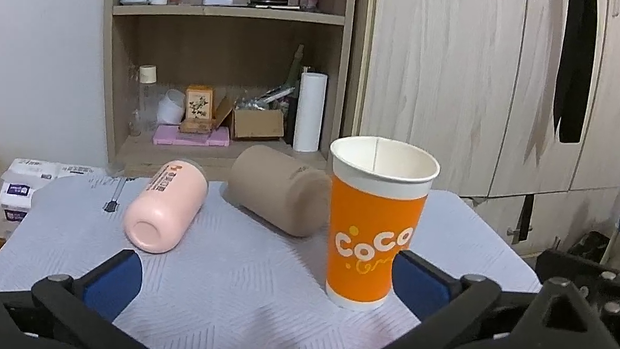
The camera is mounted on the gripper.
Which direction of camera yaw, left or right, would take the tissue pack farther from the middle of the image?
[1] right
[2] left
1

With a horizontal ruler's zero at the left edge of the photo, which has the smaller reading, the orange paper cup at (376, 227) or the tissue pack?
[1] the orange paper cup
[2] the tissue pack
2

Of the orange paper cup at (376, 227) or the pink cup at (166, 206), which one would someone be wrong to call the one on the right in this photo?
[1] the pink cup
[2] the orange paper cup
1

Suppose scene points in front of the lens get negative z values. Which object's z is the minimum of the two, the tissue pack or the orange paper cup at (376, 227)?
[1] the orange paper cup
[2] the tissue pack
2

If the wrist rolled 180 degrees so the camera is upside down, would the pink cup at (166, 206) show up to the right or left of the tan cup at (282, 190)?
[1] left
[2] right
2

